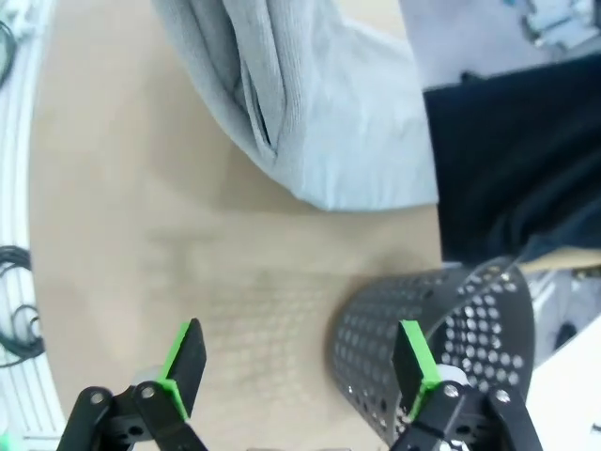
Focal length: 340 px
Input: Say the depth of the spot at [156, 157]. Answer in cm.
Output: 37.7 cm.
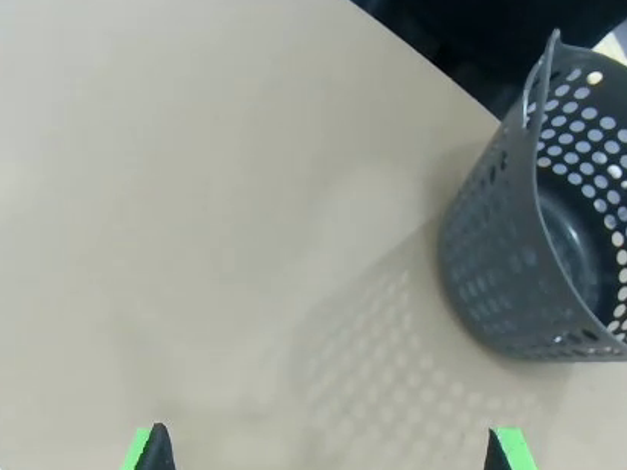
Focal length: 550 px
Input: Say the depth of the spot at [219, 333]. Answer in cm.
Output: 45.3 cm.
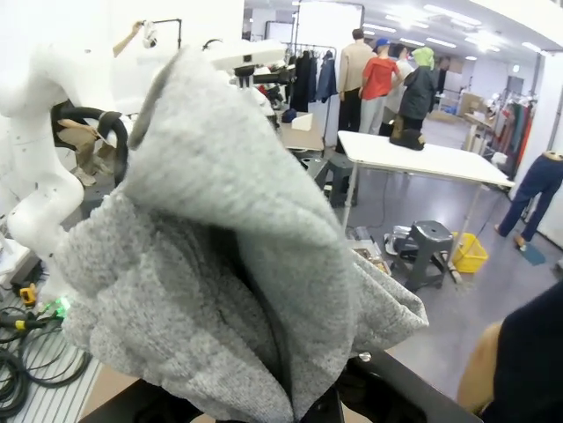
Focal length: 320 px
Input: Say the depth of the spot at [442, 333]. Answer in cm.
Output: 174.8 cm.
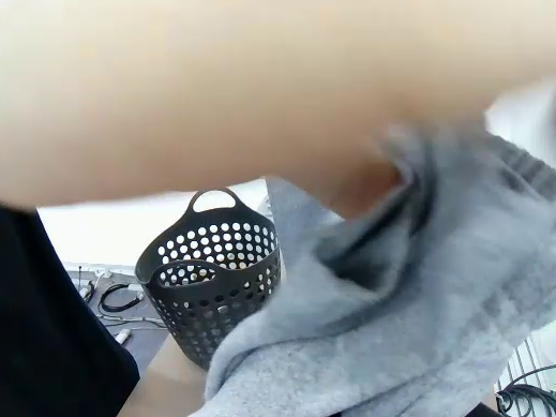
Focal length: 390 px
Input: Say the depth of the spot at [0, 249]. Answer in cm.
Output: 42.8 cm.
